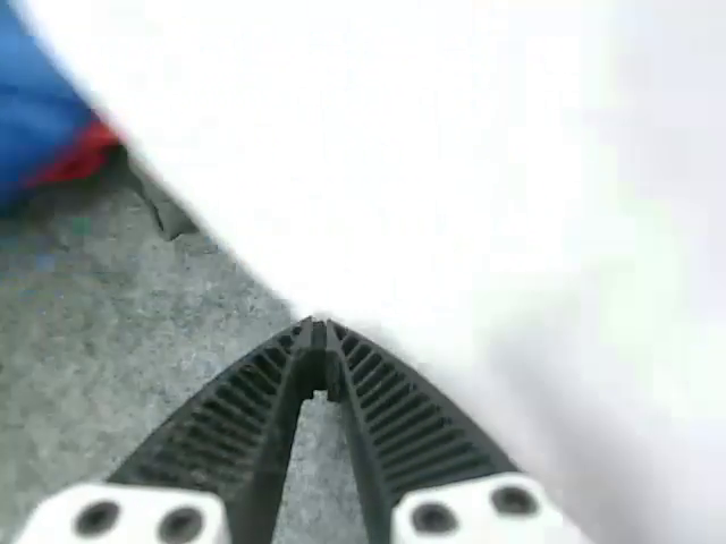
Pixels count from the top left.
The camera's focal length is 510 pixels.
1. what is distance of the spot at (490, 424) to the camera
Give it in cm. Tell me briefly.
12.8 cm, roughly.
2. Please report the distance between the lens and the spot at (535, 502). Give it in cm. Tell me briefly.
I'd say 7.7 cm.
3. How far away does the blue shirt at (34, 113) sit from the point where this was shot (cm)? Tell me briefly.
13.6 cm or so.
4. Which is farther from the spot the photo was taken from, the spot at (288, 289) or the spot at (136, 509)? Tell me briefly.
The spot at (288, 289) is further.
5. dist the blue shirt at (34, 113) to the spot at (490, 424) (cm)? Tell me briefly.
The distance is about 14.2 cm.
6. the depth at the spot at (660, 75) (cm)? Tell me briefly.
Maybe 13.8 cm.
